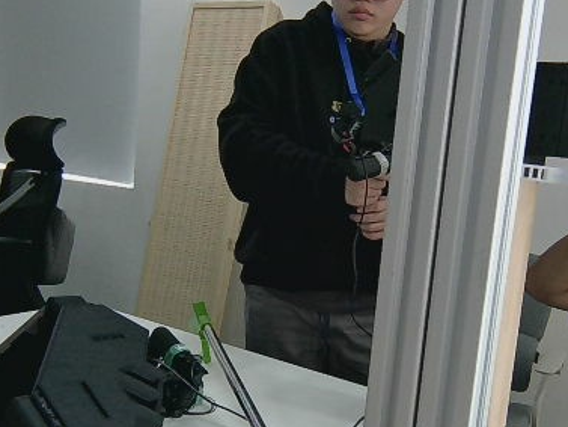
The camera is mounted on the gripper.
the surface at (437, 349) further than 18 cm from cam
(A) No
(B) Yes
(B)

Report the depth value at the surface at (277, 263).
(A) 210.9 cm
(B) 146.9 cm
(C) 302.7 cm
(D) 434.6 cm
(B)

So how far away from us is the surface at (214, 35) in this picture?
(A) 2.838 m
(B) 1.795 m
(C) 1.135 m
(A)

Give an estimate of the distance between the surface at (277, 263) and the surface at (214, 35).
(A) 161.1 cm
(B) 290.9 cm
(A)

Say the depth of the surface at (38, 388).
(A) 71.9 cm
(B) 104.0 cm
(A)

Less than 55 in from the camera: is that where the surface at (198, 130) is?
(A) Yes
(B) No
(B)

